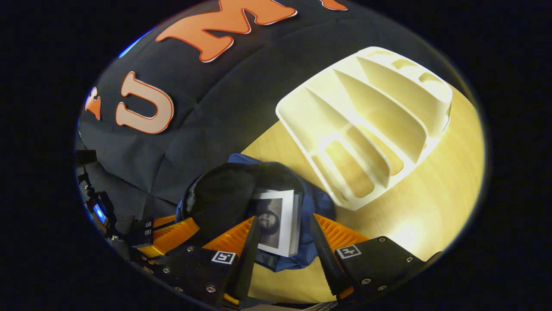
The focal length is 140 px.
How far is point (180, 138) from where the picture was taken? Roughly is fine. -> 0.47 m
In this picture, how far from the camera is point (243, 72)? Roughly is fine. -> 0.34 m
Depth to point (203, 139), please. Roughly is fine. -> 0.52 m
